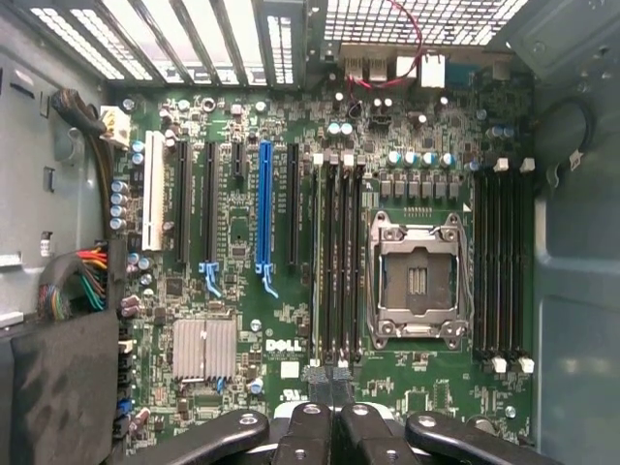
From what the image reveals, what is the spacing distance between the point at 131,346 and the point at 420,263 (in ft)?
0.746

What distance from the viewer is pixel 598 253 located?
0.237 m

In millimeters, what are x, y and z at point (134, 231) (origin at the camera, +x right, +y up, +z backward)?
(-133, 5, -288)

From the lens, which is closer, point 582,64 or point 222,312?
point 582,64

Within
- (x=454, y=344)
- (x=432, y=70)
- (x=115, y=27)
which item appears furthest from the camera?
(x=454, y=344)

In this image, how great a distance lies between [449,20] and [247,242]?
0.200 metres

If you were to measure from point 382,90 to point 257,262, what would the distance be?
163 millimetres

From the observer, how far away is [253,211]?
0.292 m

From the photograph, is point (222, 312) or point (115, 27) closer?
point (115, 27)

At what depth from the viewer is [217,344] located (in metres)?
0.281

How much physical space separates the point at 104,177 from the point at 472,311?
29.4 centimetres

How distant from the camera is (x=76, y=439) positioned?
8.45 inches

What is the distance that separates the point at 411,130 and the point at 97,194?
0.797 ft

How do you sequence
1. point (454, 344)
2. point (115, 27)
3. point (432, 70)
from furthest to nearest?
1. point (454, 344)
2. point (432, 70)
3. point (115, 27)

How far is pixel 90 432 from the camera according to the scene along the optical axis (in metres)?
0.229

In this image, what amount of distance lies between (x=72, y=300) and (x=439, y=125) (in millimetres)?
295

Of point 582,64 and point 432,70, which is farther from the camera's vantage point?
point 432,70

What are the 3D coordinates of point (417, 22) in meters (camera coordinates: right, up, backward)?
(0.066, 0.131, -0.231)

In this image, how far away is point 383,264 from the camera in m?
0.289

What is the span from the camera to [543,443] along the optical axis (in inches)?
11.09

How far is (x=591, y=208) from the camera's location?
244 millimetres

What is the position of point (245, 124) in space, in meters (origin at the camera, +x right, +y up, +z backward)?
(-0.049, 0.087, -0.294)

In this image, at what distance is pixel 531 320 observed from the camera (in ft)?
0.962
